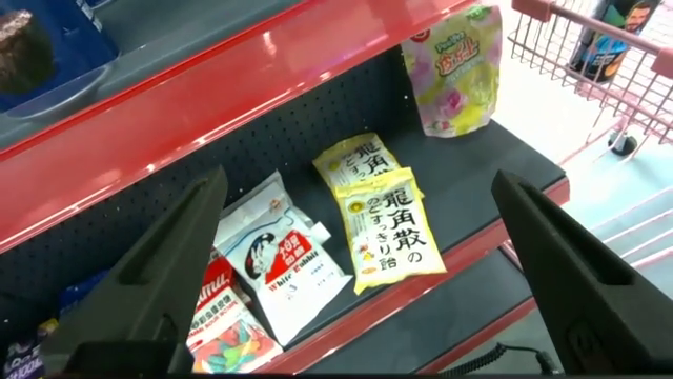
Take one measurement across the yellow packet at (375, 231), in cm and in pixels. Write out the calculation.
True size ≈ 12.6 cm
Endpoints: (347, 239), (426, 219)
Size in pixels = √((426 − 347)² + (239 − 219)²) = 81 px
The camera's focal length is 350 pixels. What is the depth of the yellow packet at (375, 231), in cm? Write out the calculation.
Distance from the camera = focal length × true size / size in pixels = 350 × 12.6 / 81 = 54.4 cm
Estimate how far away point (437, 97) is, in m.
0.59
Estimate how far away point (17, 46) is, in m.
0.14
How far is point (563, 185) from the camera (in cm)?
54.5
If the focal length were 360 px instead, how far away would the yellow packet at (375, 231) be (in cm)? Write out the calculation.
Distance from the camera = focal length × true size / size in pixels = 360 × 12.6 / 81 = 56.0 cm
